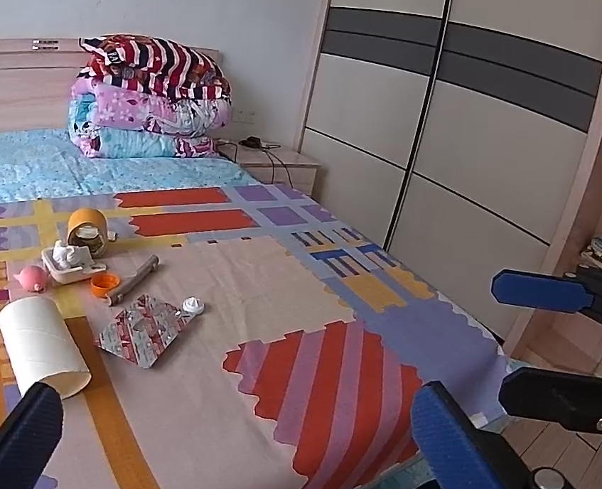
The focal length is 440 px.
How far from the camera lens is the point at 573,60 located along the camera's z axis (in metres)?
1.437

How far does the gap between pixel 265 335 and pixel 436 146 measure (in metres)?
1.832

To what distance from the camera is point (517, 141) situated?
5.583 ft

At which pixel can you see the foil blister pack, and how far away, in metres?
[148,337], 0.361 metres

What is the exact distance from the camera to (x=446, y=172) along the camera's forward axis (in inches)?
78.38

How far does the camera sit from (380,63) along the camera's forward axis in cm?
218.1

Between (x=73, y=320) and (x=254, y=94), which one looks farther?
(x=254, y=94)

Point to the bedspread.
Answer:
(297,278)

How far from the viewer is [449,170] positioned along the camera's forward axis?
1978 millimetres

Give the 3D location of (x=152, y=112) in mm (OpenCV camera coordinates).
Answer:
(-584, -540, 1631)

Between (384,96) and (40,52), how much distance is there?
172.1cm

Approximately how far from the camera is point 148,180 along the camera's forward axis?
1.472 m

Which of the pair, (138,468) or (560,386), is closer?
(560,386)

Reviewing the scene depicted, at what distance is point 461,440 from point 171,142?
182.8 centimetres

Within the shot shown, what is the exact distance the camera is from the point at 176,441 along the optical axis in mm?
282

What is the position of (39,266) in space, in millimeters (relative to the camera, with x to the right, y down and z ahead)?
(-260, 19, 380)

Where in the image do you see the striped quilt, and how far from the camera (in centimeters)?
[156,62], 158.7 centimeters

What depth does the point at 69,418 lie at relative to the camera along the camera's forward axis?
26.7 cm

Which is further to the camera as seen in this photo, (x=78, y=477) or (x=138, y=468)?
(x=138, y=468)

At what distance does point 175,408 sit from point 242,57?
2.272 metres
